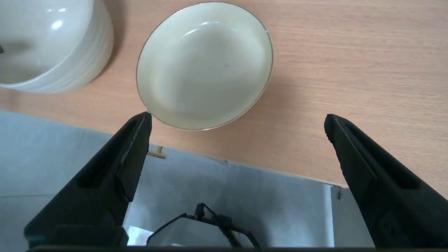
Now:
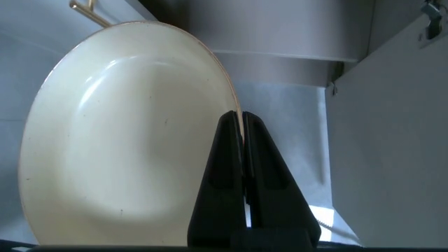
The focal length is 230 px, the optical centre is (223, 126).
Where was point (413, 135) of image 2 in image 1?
out of view
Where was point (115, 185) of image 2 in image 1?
out of view
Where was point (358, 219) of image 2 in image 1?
out of view
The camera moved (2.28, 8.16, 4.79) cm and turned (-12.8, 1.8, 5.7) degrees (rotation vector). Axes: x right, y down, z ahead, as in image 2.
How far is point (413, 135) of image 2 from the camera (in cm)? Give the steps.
Same point in image 1: out of view, so can't triangulate
Depth ≈ 30.3 cm
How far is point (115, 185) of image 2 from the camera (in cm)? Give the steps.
Same point in image 1: out of view, so can't triangulate
Depth ≈ 16.5 cm
